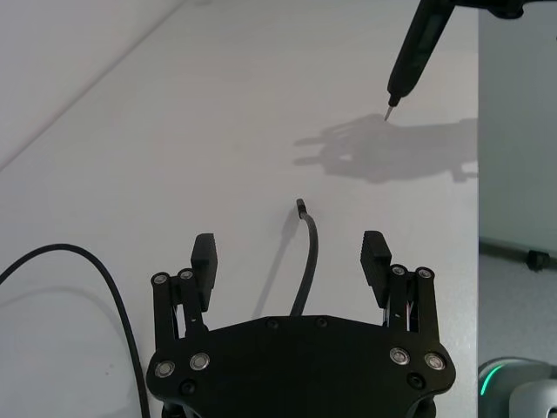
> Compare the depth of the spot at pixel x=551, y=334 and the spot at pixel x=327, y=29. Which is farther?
spot at pixel x=551, y=334
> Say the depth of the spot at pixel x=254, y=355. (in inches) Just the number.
4.1
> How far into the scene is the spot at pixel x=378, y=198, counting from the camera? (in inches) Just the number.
11.1
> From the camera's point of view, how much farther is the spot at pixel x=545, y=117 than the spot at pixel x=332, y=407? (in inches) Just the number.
20.5
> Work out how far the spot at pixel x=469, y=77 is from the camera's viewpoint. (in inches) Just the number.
13.8
